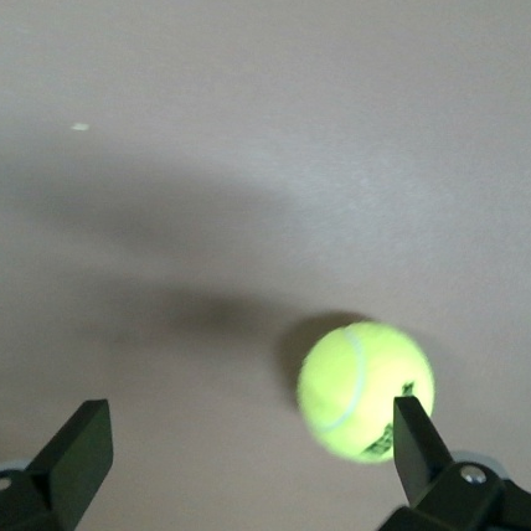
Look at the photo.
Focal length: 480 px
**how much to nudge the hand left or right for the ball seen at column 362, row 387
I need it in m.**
0.047 to the right

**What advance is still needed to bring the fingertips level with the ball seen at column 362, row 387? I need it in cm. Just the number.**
5.3

